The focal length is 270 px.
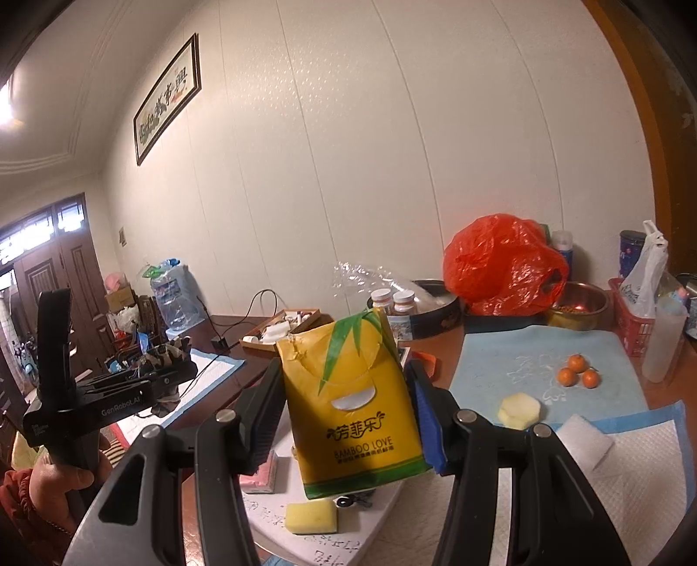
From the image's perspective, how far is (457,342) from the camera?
1.885 ft

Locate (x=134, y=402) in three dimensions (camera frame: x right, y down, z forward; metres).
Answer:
(-0.150, 0.077, 0.134)

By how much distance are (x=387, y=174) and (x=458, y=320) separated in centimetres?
48.8

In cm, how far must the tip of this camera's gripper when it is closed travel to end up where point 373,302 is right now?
58.1

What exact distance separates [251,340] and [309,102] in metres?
0.908

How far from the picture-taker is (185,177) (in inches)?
49.90

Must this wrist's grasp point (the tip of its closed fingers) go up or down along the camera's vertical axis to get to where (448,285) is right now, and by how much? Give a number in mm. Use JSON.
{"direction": "up", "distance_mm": 56}

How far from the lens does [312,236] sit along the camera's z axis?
39.55 inches

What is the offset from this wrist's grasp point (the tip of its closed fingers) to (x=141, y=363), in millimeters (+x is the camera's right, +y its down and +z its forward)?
(-188, 27, 58)

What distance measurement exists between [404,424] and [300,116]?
1.033 metres

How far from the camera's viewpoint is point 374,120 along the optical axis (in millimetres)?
719

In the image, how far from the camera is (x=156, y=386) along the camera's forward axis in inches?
6.38

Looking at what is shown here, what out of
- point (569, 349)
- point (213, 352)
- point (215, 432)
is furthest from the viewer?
point (213, 352)

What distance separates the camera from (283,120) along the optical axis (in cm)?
85.7

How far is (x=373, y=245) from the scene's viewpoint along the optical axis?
897mm

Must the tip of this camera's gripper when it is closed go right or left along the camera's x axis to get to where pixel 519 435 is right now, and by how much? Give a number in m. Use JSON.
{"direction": "right", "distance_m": 0.054}

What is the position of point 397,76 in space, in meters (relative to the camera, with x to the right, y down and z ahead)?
(0.157, -0.676, 0.620)

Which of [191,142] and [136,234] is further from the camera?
[136,234]

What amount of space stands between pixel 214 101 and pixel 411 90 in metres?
0.992

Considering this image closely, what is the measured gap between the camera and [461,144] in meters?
0.634

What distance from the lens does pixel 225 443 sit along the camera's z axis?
0.203 feet

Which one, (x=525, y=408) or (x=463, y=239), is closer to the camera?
(x=525, y=408)

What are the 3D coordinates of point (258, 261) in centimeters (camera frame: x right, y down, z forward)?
(-40.5, -15.3, 119.7)

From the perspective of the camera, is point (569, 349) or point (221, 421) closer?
point (221, 421)

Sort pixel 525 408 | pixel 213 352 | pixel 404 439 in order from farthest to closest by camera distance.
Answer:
pixel 213 352, pixel 525 408, pixel 404 439

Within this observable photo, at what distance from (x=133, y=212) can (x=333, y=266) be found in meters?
2.207

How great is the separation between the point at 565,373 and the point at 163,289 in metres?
1.889
